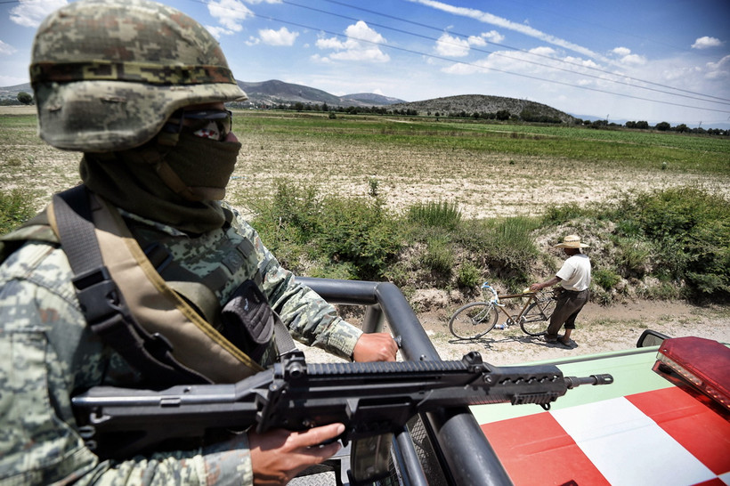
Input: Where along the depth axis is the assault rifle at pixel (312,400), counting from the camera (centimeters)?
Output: 67.3
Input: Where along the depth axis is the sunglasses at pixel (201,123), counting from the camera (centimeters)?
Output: 76.0
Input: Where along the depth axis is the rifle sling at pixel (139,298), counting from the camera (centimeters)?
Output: 62.7
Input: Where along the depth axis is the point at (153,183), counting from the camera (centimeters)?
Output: 72.5
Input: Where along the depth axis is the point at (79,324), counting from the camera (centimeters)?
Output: 57.6
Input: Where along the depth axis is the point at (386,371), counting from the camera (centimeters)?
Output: 69.7
